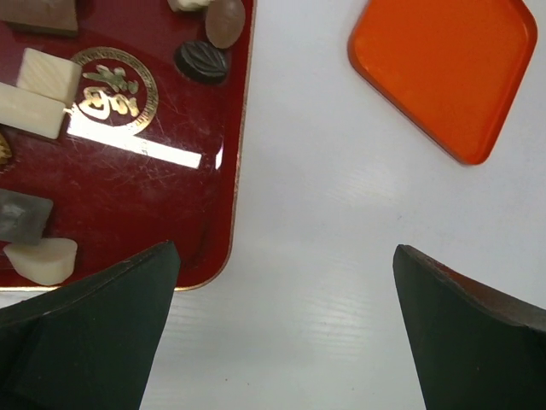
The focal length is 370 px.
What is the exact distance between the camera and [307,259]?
29.5cm

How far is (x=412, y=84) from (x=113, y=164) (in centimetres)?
25.5

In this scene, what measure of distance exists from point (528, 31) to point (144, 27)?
0.393 metres

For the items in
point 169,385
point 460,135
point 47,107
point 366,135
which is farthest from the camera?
point 460,135

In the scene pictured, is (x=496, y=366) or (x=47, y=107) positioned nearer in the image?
(x=496, y=366)

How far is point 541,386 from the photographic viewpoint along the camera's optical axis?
5.6cm

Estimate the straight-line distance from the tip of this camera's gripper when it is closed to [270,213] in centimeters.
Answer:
13.3

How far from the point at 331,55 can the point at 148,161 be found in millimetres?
165

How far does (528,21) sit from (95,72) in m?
0.425

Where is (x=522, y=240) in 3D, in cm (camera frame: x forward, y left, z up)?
(39.5, -28.1, -4.0)

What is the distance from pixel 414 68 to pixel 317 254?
18.9 centimetres

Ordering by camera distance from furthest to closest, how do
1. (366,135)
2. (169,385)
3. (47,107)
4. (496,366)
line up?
(366,135) → (169,385) → (47,107) → (496,366)

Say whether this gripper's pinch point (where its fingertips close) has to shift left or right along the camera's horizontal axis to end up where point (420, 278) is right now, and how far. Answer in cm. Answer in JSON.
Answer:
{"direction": "right", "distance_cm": 4.1}

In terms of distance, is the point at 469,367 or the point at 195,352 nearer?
the point at 469,367

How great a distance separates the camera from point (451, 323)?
9.0cm

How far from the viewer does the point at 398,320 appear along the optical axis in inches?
13.10

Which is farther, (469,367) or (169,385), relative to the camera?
(169,385)

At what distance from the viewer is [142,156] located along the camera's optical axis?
246 millimetres

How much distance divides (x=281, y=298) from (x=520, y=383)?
23.3 centimetres

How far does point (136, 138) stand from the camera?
0.244 m

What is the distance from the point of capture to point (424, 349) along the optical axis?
0.362 ft

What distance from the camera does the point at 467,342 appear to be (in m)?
0.082

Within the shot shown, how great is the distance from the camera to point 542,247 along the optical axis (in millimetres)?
410

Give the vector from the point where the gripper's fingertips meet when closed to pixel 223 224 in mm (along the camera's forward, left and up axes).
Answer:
(111, 40, 5)

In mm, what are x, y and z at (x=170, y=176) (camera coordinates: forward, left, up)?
(253, 68, 19)

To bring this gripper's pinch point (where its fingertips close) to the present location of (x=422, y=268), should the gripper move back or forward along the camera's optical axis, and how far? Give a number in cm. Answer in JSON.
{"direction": "back", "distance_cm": 3.7}

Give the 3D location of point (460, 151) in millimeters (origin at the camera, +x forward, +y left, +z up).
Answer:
(349, -183, 52)
